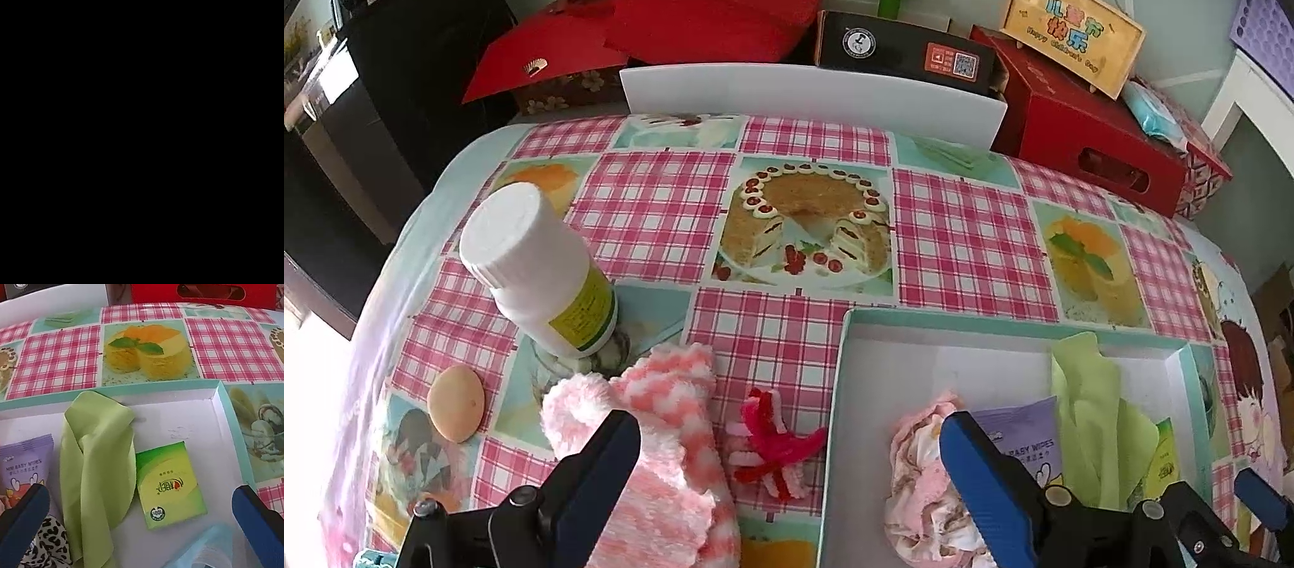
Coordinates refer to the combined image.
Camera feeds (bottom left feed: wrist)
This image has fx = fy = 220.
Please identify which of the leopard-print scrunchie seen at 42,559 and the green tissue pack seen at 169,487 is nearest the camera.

leopard-print scrunchie

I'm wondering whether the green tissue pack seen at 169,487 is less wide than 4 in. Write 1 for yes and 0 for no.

1

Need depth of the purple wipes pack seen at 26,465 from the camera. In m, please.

0.176

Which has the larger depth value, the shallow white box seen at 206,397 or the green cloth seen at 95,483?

shallow white box

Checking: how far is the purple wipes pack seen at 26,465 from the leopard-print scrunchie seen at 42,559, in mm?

88

